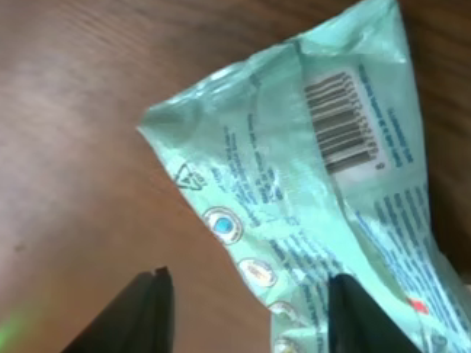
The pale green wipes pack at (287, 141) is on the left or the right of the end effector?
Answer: right
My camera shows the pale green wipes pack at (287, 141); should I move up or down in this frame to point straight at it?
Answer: up
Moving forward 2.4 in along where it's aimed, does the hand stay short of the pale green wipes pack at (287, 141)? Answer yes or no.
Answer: no
